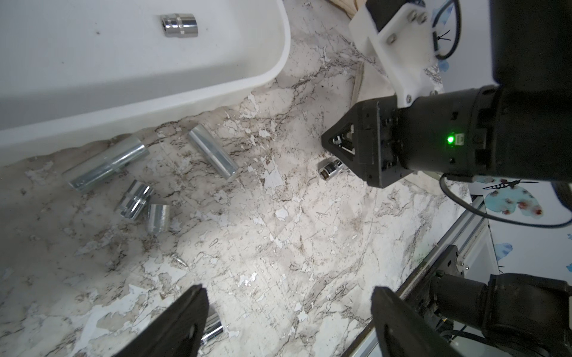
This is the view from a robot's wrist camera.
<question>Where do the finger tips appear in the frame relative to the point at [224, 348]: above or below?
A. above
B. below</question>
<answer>A</answer>
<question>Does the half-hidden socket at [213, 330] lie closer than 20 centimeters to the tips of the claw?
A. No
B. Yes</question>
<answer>B</answer>
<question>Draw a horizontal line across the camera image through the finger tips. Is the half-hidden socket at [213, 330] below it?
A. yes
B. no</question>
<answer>A</answer>
